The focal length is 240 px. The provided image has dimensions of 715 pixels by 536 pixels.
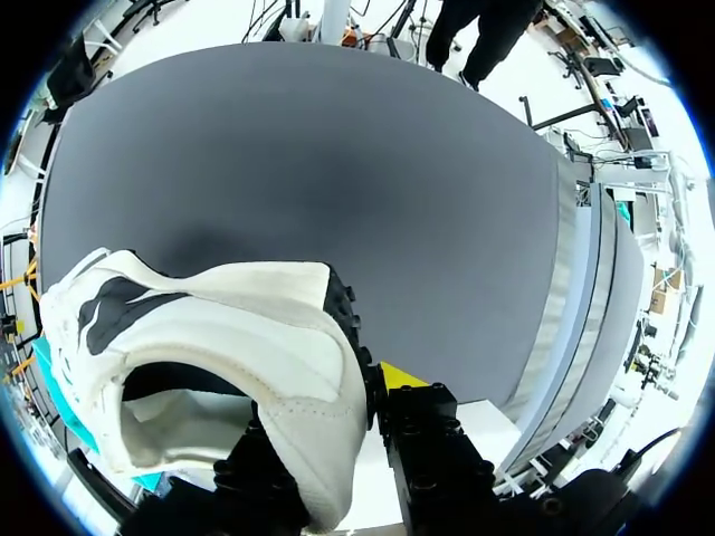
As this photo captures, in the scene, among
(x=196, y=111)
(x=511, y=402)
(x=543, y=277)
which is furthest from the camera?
(x=511, y=402)

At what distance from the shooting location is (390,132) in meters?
0.33

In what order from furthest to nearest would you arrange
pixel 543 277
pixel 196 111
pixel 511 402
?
pixel 511 402, pixel 543 277, pixel 196 111

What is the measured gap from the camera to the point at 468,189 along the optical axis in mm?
363

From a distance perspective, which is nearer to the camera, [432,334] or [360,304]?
[360,304]

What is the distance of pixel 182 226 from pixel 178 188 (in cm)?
6.6

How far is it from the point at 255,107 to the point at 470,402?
722mm

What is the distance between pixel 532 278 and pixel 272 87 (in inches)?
25.03

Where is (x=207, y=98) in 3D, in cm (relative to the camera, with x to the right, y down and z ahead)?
(-25.8, -30.6, 26.3)

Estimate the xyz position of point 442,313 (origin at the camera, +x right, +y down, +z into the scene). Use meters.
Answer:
(0.152, 0.068, 0.386)

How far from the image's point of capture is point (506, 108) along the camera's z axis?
1.185ft

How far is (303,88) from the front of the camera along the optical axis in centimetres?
29.2

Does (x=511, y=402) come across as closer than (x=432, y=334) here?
No

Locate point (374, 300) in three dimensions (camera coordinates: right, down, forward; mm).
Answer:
(30, 42, 362)

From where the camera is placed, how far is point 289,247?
1.079ft

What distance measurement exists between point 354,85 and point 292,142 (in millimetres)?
153

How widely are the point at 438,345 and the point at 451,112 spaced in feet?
1.43

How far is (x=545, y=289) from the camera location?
0.43 m

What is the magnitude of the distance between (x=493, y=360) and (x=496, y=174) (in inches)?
15.24

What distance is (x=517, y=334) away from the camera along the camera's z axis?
43.2cm

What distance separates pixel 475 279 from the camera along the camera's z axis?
0.39 metres

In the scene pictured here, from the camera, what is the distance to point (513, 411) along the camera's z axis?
48.7 centimetres

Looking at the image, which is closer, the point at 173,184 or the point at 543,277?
the point at 173,184
